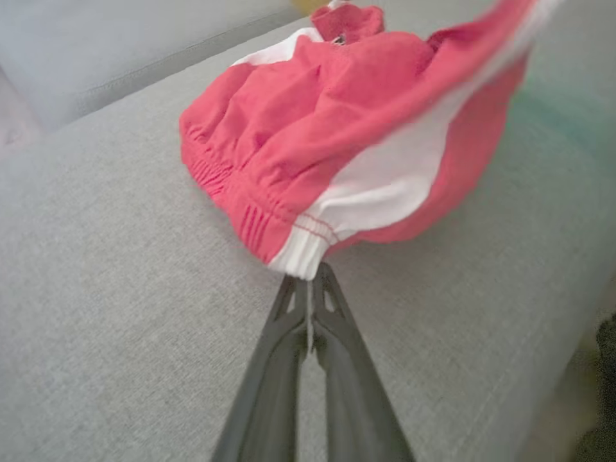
Seen from the camera, the spot at (539,149) lies further off than the spot at (84,303) by about 7 centimeters.
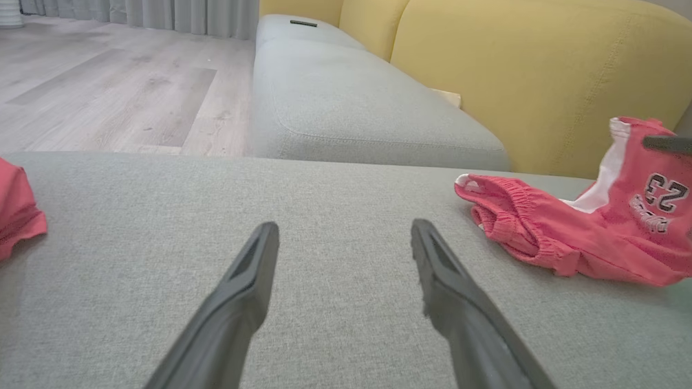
Seen from the camera, the spot at (235,27) lies further off than the spot at (679,357) by about 318 centimeters.
